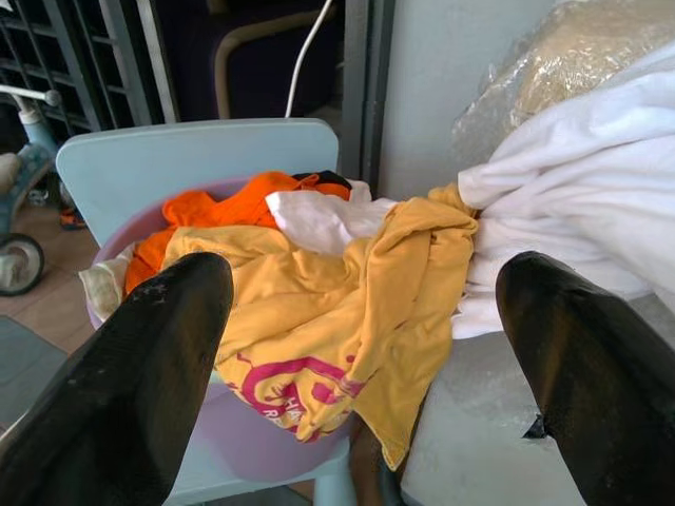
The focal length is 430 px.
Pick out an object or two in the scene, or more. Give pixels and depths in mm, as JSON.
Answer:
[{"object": "yellow shirt", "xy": [315, 317], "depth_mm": 317}]

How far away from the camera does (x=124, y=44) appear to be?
3.879 feet

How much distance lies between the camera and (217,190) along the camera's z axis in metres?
0.56

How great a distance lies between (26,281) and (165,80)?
0.70 meters

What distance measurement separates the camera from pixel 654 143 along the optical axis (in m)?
0.24

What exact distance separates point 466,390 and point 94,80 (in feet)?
4.47

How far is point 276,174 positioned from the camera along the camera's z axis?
48.7 centimetres

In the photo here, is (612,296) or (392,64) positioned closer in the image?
(612,296)

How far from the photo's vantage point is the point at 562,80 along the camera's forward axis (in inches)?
10.63

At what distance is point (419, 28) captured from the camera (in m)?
0.81

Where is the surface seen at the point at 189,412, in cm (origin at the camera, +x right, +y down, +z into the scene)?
(-2.8, 2.9, 7.9)

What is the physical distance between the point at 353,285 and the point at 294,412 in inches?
4.18

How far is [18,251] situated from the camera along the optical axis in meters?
1.14

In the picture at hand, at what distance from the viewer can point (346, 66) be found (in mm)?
871

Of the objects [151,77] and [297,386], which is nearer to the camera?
[297,386]

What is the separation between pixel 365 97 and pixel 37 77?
1.13 meters

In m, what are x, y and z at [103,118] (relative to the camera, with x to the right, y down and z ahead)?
(-0.738, -0.417, 1.330)

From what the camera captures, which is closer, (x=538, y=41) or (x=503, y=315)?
(x=503, y=315)
